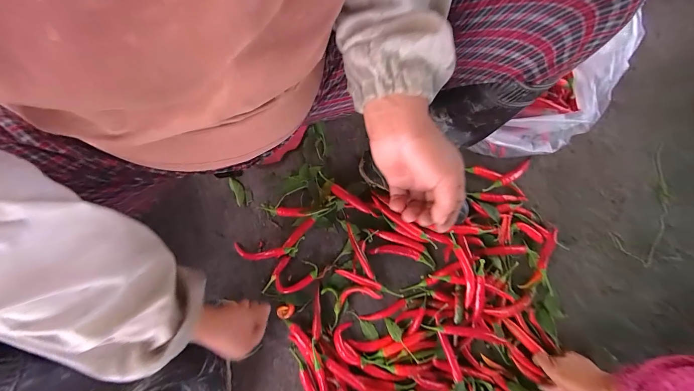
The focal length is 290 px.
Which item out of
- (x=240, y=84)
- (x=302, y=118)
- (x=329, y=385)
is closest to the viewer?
(x=240, y=84)

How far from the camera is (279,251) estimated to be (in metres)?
0.611

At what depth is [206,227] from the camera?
2.109 feet

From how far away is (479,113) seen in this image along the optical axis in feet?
1.227

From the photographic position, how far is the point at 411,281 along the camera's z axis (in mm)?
630

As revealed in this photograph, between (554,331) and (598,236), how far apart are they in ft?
0.792

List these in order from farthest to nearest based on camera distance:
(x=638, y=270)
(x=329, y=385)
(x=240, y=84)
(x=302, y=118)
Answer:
(x=638, y=270)
(x=329, y=385)
(x=302, y=118)
(x=240, y=84)

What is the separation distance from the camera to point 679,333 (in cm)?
61.5

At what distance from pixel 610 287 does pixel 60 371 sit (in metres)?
0.950

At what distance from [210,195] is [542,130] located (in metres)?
0.730

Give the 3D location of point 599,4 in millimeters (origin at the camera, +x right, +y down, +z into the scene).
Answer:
(217, -164, 253)

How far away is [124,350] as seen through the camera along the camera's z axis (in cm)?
32.7

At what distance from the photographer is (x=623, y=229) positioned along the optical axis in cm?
67.1

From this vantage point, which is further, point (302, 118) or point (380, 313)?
point (380, 313)

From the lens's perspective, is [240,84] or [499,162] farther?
[499,162]

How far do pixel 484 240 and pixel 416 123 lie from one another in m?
0.471

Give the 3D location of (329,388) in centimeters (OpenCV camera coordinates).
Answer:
(-3.4, 37.8, 57.7)

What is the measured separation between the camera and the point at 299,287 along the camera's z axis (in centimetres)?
61.3

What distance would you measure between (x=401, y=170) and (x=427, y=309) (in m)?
0.396

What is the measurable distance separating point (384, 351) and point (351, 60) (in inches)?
21.30

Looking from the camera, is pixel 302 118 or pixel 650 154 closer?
pixel 302 118

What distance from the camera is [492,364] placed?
593 millimetres

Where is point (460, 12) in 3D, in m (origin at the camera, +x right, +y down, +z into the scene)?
(0.111, -0.178, 0.288)
